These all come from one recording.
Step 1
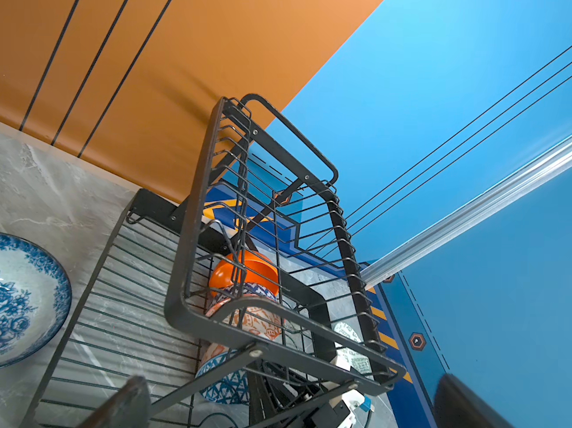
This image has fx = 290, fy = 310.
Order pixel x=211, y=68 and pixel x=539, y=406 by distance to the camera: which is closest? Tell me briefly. Going with pixel x=211, y=68.
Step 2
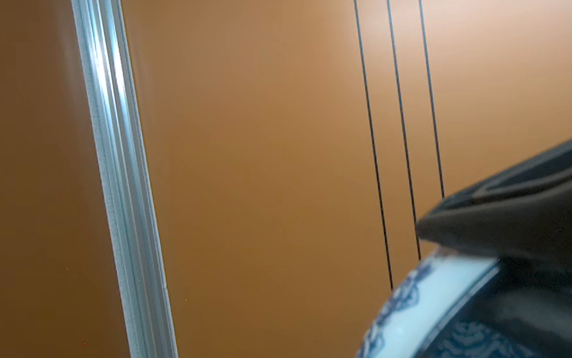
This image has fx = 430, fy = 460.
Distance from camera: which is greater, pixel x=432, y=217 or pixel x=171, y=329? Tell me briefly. Pixel x=171, y=329.
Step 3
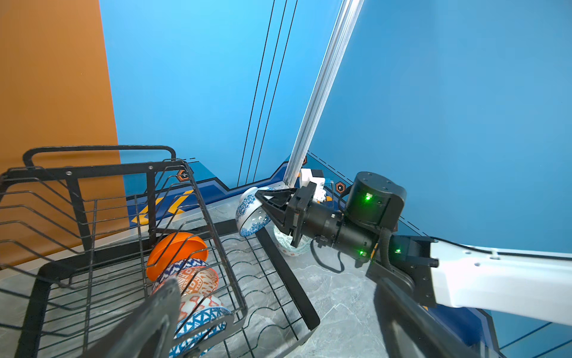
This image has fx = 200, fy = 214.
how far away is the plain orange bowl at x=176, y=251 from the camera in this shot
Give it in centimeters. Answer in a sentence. It's roughly 39.2 cm from the lens.
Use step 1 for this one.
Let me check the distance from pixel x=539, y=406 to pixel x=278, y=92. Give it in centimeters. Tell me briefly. Just about 77.1 cm.
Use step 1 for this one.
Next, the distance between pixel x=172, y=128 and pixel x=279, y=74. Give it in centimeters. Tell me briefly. approx 18.8 cm
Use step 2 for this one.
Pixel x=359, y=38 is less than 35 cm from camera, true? No
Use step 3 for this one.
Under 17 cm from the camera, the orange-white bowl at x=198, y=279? No
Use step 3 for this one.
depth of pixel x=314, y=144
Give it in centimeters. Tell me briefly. About 80.5 cm from the camera.
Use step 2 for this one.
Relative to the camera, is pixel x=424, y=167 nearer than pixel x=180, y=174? Yes
